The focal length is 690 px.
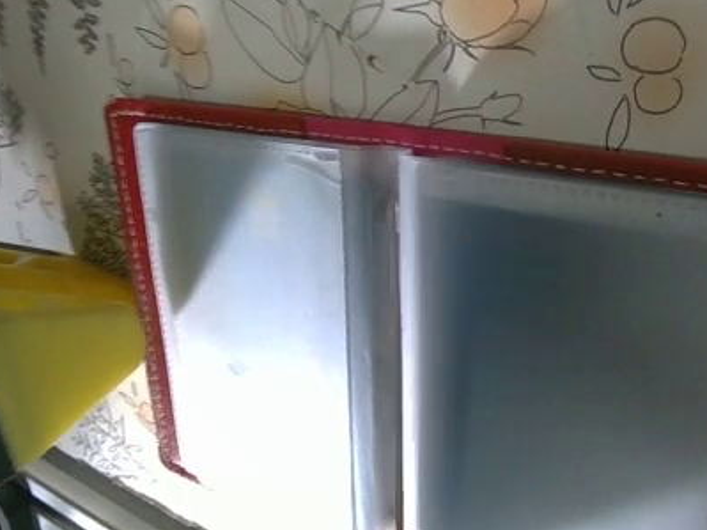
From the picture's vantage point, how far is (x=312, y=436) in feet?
0.54

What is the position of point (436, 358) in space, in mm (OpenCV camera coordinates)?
(16, 18, 132)

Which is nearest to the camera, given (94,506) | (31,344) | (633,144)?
(633,144)

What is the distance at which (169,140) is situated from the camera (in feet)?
0.53

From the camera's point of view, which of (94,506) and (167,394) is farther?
(94,506)

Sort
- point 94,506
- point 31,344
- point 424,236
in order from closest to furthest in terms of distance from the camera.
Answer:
1. point 424,236
2. point 31,344
3. point 94,506

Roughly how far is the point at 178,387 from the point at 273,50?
96 mm

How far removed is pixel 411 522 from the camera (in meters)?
0.15

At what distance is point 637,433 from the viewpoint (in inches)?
4.33

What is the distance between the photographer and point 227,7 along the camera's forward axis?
14.4 centimetres

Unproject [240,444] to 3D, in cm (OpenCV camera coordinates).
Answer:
(-3.0, 4.7, 18.3)

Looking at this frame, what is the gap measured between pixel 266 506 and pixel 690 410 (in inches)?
4.74

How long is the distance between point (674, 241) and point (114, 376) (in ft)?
0.43

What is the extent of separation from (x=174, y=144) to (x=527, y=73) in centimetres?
8.4

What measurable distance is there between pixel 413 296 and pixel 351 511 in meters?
0.06

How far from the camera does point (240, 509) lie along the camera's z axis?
0.20 m

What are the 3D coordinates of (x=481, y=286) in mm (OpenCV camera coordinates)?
(22, 4, 121)

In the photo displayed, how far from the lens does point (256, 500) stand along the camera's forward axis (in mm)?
189

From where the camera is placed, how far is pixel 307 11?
5.19 inches

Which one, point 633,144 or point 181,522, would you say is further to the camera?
point 181,522

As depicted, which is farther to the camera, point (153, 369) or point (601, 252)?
point (153, 369)

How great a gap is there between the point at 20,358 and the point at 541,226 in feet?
0.37

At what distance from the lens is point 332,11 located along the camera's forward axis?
0.422ft
